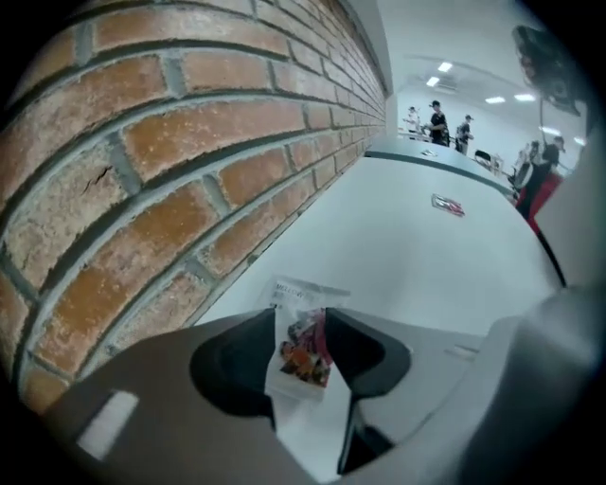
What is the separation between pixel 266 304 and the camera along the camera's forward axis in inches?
5.18

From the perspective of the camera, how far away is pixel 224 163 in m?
0.113

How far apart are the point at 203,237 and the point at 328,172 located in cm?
28.8

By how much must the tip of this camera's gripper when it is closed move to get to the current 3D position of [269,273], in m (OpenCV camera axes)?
(-0.043, -0.018, 0.050)

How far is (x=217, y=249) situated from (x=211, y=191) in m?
0.057

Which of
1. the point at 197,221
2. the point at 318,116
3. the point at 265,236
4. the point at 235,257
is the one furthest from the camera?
the point at 318,116

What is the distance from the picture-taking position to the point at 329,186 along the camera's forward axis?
0.322 m

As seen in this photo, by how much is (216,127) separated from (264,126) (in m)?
0.061

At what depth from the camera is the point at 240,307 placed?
0.131 m

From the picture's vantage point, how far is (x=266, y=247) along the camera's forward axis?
195mm

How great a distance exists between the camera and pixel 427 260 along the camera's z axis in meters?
0.135

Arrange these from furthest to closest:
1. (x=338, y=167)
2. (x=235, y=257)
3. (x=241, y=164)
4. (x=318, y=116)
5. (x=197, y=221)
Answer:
(x=338, y=167) > (x=318, y=116) > (x=235, y=257) > (x=241, y=164) > (x=197, y=221)

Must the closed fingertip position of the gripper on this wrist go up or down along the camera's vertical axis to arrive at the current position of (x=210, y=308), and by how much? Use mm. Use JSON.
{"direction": "down", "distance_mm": 19}

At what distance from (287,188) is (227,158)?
0.328 ft

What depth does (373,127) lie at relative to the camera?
677 mm

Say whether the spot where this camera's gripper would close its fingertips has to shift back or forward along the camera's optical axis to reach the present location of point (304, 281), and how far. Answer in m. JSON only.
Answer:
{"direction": "forward", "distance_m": 0.035}

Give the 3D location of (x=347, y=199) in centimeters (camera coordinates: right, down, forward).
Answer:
(9.4, -8.5, 26.2)

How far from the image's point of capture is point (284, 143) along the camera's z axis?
0.168m

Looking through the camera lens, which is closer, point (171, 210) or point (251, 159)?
point (171, 210)

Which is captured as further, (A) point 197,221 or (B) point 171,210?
(A) point 197,221

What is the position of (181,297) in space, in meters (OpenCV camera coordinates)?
(-0.112, 0.052, 0.106)

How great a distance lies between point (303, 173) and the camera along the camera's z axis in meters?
0.224

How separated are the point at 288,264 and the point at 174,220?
122 millimetres

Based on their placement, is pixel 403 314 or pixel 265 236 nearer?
pixel 403 314

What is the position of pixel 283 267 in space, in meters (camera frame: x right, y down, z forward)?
(-0.019, 0.029, 0.163)

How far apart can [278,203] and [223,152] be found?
99 mm

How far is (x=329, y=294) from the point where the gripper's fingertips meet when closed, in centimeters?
2.9
